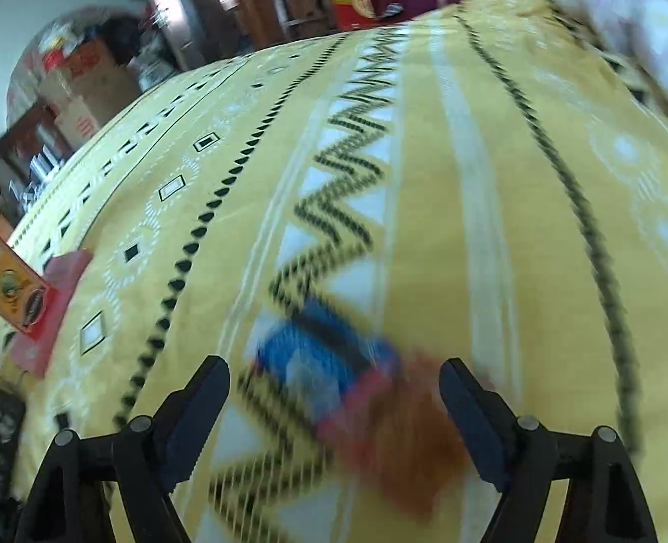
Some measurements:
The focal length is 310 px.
400 mm: is the spot at pixel (x=103, y=350) farther than that from the camera?
=> nope
Is it more than 400 mm from the camera to the yellow bedspread seen at (x=510, y=257)?
=> nope
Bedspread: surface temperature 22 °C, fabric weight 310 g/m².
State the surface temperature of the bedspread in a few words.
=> 22 °C
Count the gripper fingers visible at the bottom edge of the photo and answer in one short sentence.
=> There are two gripper fingers.
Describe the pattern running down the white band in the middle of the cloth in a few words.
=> Dark zigzag lines
Distance from the spot at pixel (x=383, y=80) to the yellow bedspread seen at (x=510, y=257)?
=> Estimated: 337 mm.
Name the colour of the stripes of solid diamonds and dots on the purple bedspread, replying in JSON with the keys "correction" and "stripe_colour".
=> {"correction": "The bedspread is yellow, not purple.", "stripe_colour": "black"}
